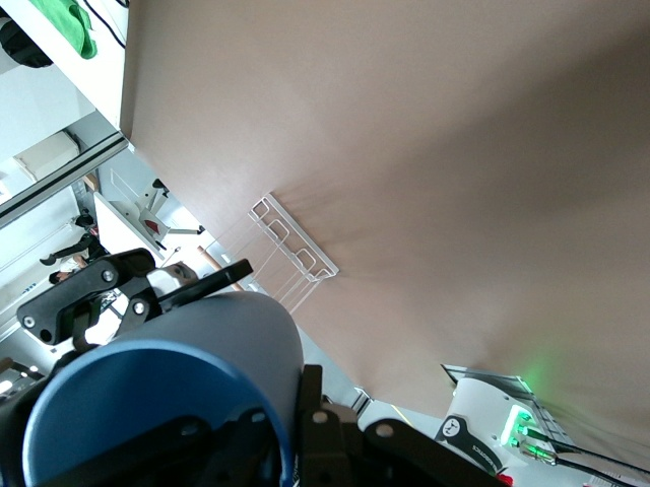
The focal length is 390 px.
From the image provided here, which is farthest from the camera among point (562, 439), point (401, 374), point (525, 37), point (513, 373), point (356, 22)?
point (401, 374)

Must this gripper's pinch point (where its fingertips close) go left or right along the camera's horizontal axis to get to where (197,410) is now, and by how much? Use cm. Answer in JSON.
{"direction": "left", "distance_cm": 4.8}

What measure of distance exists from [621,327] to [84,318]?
0.572m

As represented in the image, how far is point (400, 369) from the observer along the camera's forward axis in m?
1.020

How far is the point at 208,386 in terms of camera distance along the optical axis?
0.181 meters

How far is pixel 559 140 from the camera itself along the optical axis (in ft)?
1.227

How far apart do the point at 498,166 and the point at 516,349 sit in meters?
0.355

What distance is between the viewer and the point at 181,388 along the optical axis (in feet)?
0.567

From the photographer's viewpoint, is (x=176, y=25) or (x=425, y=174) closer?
(x=425, y=174)

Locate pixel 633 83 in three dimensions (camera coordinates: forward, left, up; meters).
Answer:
(0.309, -0.243, 0.128)

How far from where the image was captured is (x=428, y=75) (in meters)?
0.413

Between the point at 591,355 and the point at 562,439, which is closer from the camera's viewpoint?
the point at 591,355

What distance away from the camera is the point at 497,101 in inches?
15.19

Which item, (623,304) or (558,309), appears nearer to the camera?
(623,304)

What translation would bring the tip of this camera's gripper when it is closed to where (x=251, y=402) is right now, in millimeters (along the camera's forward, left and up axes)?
(21, 25, -15)

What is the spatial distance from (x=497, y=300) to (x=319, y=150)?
35.5 cm

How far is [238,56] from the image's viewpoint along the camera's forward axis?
0.581 metres

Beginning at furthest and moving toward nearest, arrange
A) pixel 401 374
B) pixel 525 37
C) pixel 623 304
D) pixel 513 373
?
1. pixel 401 374
2. pixel 513 373
3. pixel 623 304
4. pixel 525 37

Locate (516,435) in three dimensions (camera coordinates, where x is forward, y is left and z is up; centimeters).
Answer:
(73.0, -35.4, -35.8)

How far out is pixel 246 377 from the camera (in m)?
0.106

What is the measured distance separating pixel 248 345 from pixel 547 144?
377mm

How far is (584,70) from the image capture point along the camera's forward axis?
323 mm

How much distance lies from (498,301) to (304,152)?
382mm

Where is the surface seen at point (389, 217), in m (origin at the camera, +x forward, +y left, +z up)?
(0.617, -0.097, 0.043)

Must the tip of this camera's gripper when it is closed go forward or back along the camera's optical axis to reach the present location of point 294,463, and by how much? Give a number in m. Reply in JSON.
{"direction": "back", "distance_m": 0.053}

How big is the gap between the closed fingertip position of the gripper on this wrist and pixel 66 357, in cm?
14.7

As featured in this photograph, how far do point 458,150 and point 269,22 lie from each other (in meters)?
0.289
